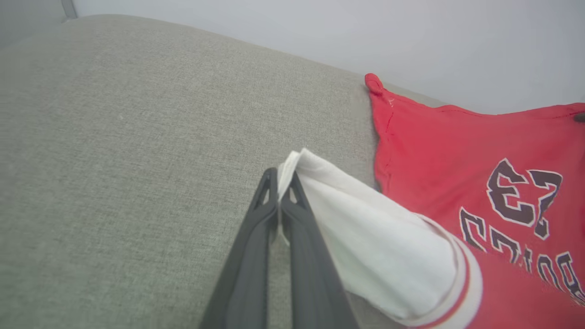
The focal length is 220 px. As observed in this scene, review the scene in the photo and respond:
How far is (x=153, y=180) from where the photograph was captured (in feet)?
0.538

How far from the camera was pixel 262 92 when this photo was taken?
10.53 inches

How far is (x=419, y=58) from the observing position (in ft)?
1.753

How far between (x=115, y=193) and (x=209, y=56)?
219 millimetres

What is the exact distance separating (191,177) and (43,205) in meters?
0.092

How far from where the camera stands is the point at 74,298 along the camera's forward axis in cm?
11.5

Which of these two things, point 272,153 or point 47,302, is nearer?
point 47,302

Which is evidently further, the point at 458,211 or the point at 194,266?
the point at 458,211

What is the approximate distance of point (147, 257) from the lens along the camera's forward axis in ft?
0.444

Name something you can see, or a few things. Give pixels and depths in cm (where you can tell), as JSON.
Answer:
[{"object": "grey fabric cushion", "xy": [114, 160], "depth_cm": 16.6}, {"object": "sleeve", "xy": [366, 242]}]

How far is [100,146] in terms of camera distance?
0.171 meters

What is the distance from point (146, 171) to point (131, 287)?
0.261 feet

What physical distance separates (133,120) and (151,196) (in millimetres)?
81

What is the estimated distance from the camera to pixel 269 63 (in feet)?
1.090

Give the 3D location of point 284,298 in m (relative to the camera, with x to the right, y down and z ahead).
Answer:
(-0.004, 0.089, 0.141)

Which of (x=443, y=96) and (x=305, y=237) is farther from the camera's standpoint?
(x=443, y=96)

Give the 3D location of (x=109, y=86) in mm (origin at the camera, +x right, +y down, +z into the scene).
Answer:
(-180, -71, 216)

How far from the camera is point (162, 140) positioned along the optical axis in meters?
0.188
